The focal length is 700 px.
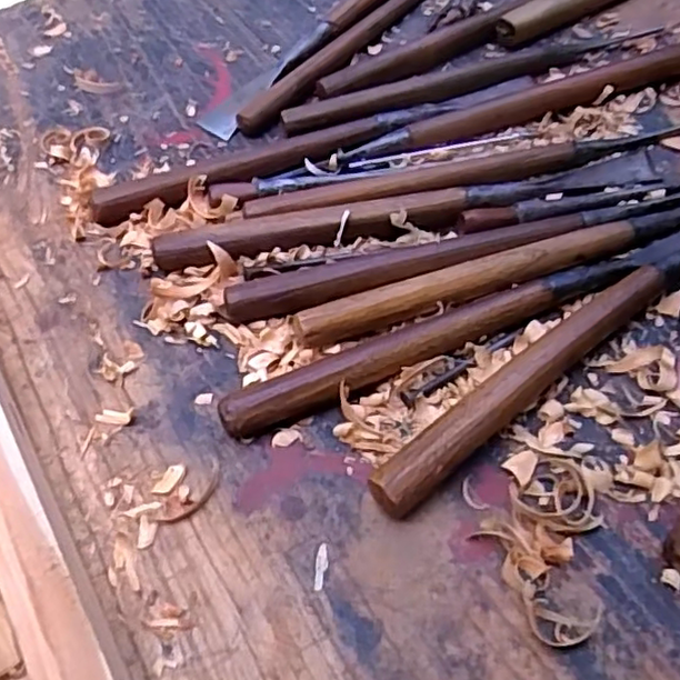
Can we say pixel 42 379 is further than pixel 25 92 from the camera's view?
No

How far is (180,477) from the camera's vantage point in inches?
10.94

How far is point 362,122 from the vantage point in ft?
1.238

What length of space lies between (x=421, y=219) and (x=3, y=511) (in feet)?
0.714

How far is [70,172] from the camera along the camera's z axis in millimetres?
378

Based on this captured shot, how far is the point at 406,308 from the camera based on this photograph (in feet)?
1.003

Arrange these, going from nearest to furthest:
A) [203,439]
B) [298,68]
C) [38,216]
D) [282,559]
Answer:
[282,559] → [203,439] → [38,216] → [298,68]

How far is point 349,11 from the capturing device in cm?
43.4

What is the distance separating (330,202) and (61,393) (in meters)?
0.154

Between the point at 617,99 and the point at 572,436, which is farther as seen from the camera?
the point at 617,99

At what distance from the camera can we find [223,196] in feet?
1.140

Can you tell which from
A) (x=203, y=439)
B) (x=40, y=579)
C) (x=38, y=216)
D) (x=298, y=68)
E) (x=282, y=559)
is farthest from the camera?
(x=298, y=68)

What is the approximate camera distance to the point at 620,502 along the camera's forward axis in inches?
10.55

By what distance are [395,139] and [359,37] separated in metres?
0.100

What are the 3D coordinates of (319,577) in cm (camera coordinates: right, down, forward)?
(-0.8, 8.4, 25.7)

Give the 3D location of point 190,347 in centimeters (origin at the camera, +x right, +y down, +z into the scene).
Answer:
(-6.7, 0.3, 31.3)

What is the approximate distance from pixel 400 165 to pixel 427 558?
20.5 centimetres

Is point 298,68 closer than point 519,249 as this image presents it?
No

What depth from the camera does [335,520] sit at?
0.268 m

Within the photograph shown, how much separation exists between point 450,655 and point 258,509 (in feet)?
0.275

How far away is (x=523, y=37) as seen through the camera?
1.382 feet

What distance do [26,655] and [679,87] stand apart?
0.413 m

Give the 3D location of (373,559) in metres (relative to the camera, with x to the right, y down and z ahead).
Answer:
(0.012, 0.079, 0.260)
